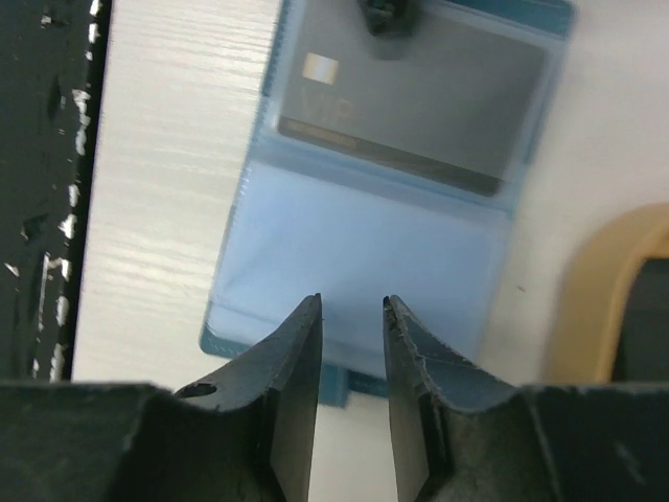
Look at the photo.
The point at (467,146) — depth? A rough figure will do. Say it as you would aloud.
Sixteen centimetres
What's the z-distance of the point at (382,69) from the camera? A rough figure will do. Say it as you would aloud.
Sixteen centimetres
So how far away from us is the point at (559,63) in this picture? A rough figure will do. Say it as you would aloud.
Sixteen centimetres
How far does the camera sit from the point at (61,68)? A rough figure will do. Say it as you would aloud.
Eighteen centimetres
